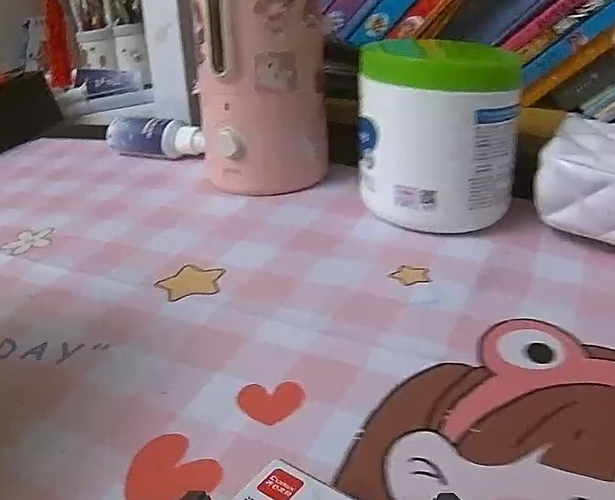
Relative to the camera, is point (525, 433) nearer than point (335, 1)?
Answer: yep
How much larger is the depth of point (461, 246) than that of point (263, 498)? Answer in m. Round it.
Answer: 0.18 m
What's the spatial distance between point (335, 1) and point (525, 433)? Answer in m. Round it.
Answer: 0.40 m
